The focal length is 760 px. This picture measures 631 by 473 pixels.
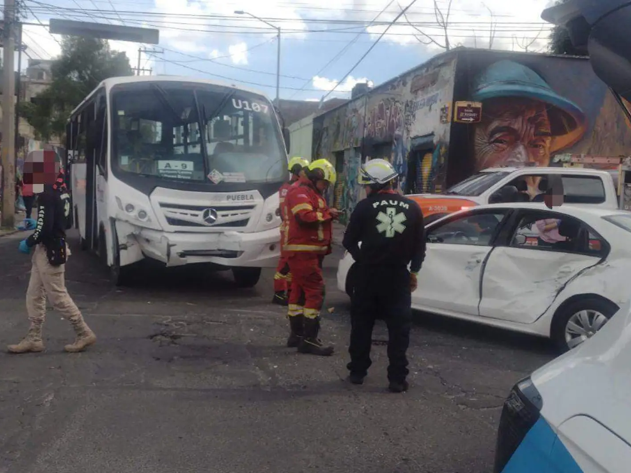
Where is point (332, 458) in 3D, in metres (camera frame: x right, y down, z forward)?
(0.10, 1.30, 4.45)

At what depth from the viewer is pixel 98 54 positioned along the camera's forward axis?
131 feet

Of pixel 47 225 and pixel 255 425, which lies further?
pixel 47 225

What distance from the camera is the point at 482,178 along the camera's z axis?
11.9 meters

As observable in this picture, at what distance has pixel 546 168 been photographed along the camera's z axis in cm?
1149

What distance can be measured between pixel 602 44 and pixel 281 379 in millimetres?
4142

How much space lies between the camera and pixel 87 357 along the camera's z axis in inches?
258

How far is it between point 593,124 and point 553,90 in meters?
1.33

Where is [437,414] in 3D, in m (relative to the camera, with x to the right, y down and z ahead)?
(0.85, 1.25, 5.29)

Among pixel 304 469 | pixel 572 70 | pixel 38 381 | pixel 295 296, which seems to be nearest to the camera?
pixel 304 469

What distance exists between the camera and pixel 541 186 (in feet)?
37.2

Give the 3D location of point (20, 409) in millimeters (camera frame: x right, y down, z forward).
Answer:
(-1976, 1156, 5158)

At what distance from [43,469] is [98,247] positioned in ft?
25.5

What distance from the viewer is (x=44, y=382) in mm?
5745

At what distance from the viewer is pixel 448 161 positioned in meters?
17.4

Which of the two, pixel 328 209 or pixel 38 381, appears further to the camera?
pixel 328 209

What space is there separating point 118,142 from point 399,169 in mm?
12433

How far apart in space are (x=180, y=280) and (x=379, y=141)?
13716mm

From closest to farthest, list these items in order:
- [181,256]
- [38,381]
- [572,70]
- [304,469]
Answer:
1. [304,469]
2. [38,381]
3. [181,256]
4. [572,70]

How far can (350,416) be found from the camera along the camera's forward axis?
5214 mm

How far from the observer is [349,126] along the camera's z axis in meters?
28.3

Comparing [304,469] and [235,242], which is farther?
[235,242]

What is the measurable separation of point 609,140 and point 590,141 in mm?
454
